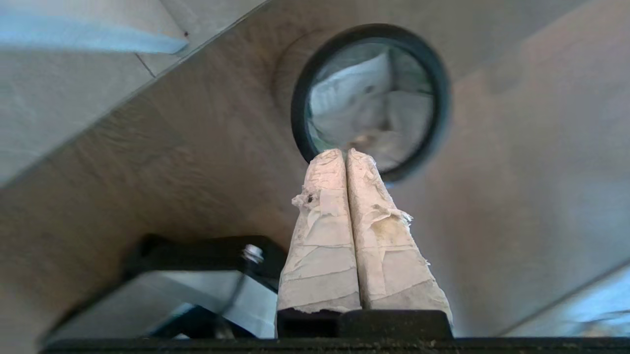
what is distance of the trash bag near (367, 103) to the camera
533 millimetres.
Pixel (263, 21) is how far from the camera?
648 millimetres.
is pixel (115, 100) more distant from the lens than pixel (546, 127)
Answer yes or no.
No.
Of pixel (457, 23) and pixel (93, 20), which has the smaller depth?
Pixel (93, 20).
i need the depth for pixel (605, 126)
808 millimetres.
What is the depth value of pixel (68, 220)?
715 millimetres.
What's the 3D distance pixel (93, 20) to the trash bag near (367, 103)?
380 millimetres.
